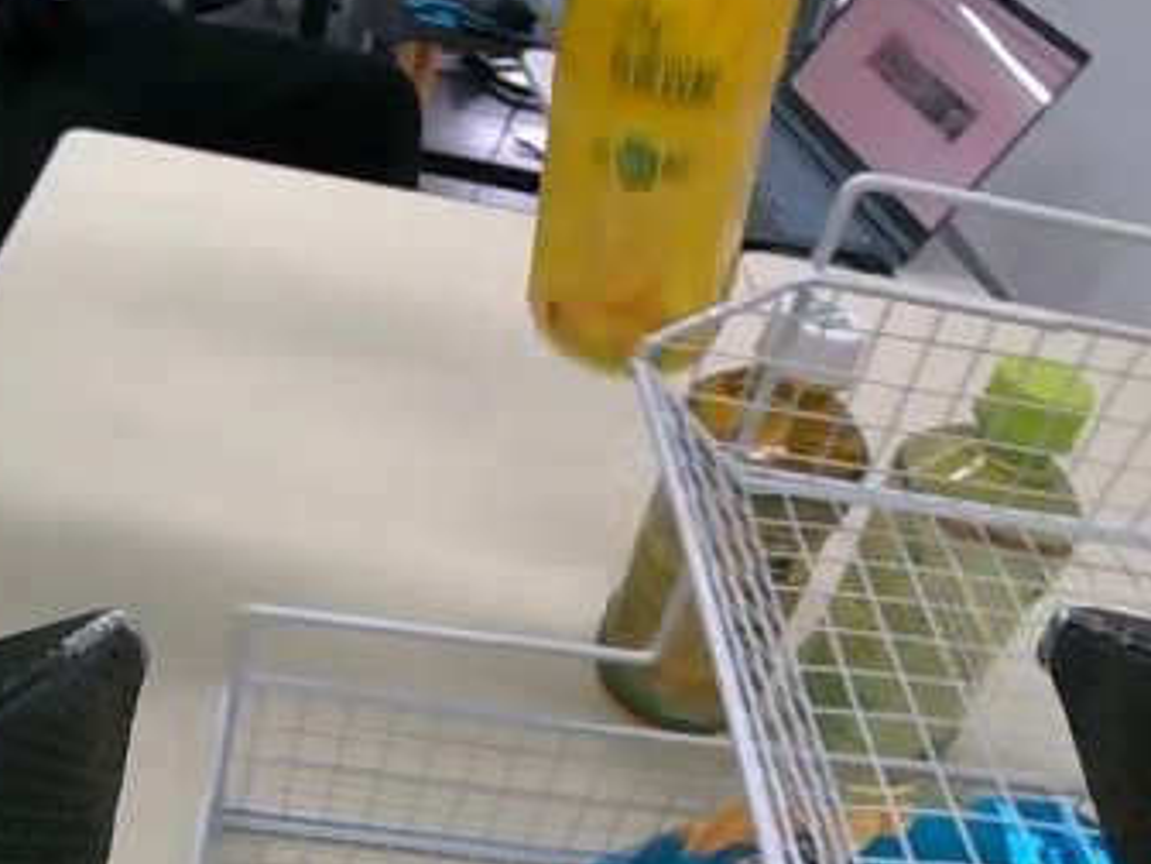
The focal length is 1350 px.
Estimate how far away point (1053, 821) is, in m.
0.30
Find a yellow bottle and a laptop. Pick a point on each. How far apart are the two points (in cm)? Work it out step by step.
Yellow bottle: pixel (676, 8), depth ≈ 32.0 cm
Laptop: pixel (926, 77), depth ≈ 117.7 cm
Gap in the image plane ≈ 42.7 cm
Depth gap = 117.7 - 32.0 = 85.7 cm
Total distance = √(gap in the image plane² + depth gap²) = √(42.7² + 85.7²) = 95.7 cm
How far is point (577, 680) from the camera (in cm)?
45.4
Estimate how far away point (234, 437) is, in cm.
52.7
